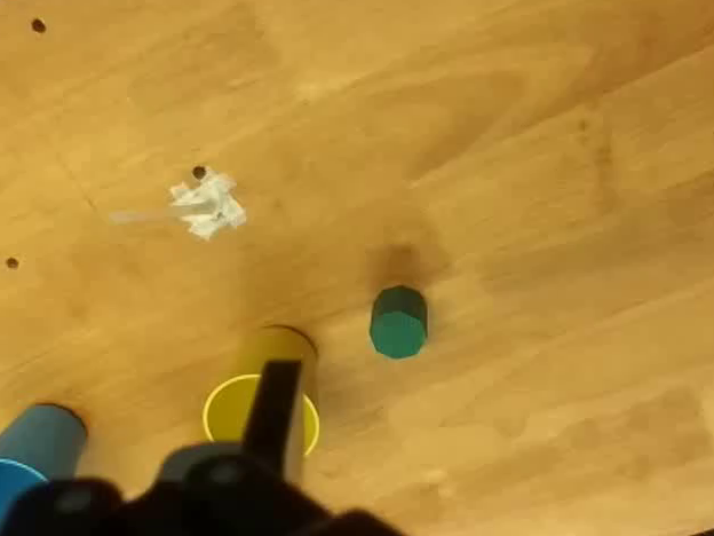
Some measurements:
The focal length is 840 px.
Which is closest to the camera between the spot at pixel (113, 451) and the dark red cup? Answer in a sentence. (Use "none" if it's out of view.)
none
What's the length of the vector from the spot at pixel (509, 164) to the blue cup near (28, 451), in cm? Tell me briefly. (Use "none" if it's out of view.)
Straight line: 39.2 centimeters.
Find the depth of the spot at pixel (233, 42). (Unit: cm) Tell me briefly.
Roughly 52.8 centimeters from the viewpoint.
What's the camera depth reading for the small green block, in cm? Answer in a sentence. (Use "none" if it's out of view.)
The small green block sits about 56.2 centimeters away.
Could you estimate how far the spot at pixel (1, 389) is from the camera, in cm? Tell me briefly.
Close to 66.0 centimeters.
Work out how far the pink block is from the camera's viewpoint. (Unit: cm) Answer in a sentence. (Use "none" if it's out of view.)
none
